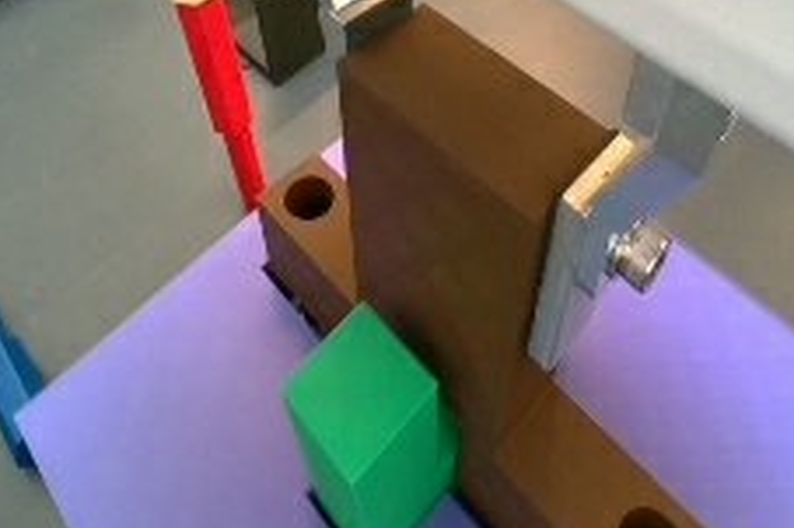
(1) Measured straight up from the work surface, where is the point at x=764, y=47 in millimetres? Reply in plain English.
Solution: It's 194 mm up.
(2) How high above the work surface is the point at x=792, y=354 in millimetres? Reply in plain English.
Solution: It's 52 mm up.
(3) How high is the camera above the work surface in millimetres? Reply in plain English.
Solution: The camera is at 230 mm.
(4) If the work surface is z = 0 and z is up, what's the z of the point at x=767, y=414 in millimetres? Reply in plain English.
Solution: Its height is 52 mm.
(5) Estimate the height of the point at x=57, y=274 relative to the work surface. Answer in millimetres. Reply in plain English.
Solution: Its height is 0 mm.
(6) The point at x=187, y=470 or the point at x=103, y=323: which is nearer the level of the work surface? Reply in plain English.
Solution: It's the point at x=103, y=323.
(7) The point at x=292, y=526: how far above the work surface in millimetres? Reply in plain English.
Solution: It's 53 mm up.
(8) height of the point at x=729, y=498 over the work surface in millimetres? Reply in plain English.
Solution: Its height is 52 mm.
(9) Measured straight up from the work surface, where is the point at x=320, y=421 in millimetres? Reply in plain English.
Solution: It's 106 mm up.
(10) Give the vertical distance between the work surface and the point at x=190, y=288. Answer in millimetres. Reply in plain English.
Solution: It's 54 mm up.
